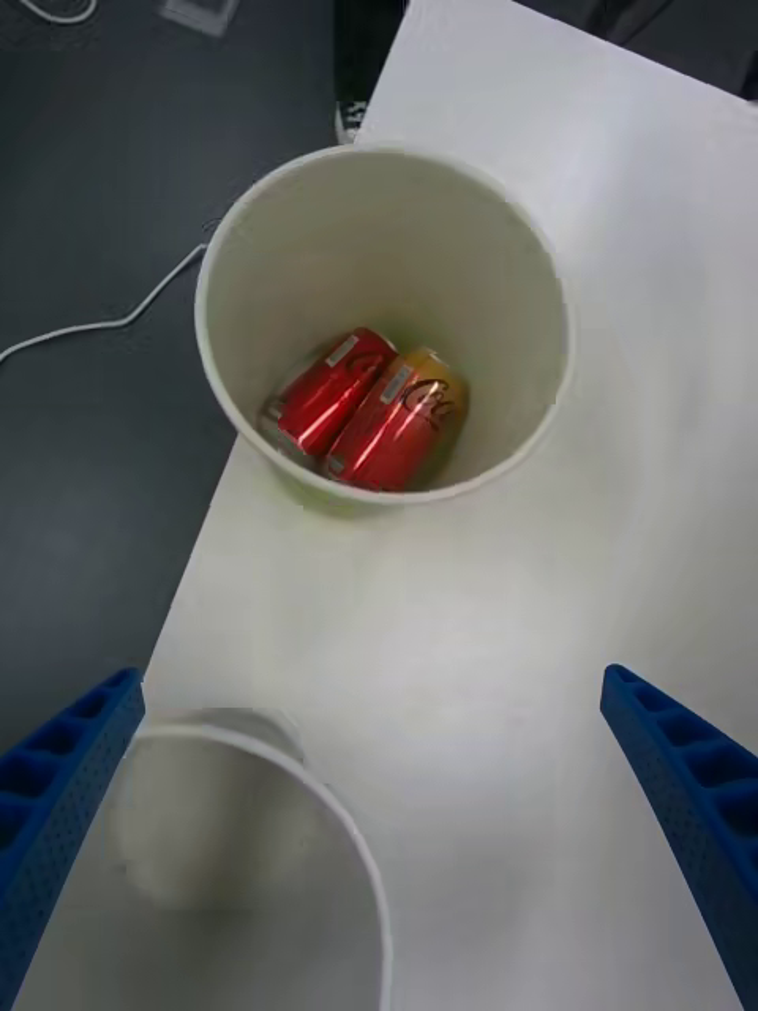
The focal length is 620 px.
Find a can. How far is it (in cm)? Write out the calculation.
Position in the image: (414, 405)
Opposite edges: (364, 402), (433, 452)
Span in pixels = sqrt((433 - 364)**2 + (452 - 402)**2) = 85 px
Actual span ~ 6.3 cm
Distance from the camera = focal length * actual span / span in pixels = 620 * 6.3 / 85 = 46.0 cm
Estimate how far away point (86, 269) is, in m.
1.395
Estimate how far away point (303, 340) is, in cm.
50.1
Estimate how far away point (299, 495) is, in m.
0.552
